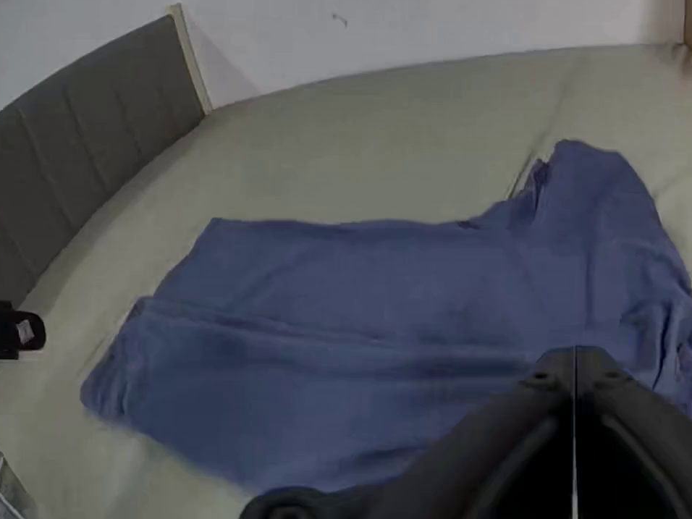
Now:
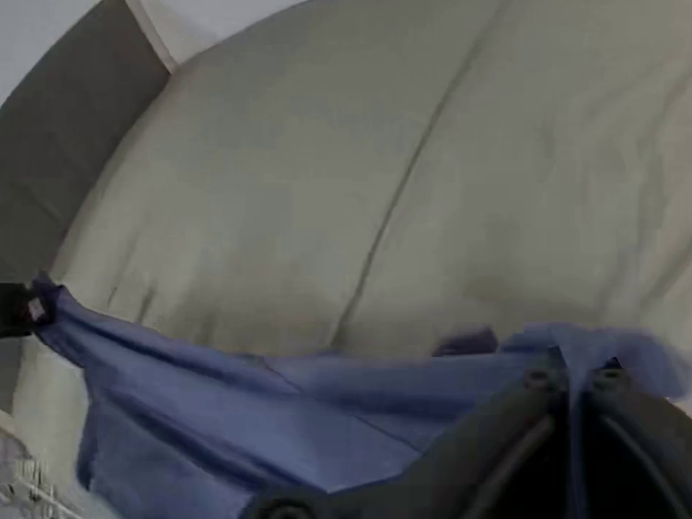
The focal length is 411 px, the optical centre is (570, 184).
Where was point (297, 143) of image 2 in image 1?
[365, 198]
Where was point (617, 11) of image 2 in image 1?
[663, 117]
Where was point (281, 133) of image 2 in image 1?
[346, 187]
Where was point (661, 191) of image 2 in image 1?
out of view
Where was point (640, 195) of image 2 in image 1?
out of view
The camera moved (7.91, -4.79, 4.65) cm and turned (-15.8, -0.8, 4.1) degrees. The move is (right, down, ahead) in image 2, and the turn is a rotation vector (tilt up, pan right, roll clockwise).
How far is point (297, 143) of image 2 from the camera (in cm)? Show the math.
Same point in image 1: (365, 198)
Lens distortion: too large to triangulate
Estimated depth ≈ 44.5 cm
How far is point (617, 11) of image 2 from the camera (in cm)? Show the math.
Same point in image 1: (663, 117)
Lens distortion: too large to triangulate
Estimated depth ≈ 54.8 cm
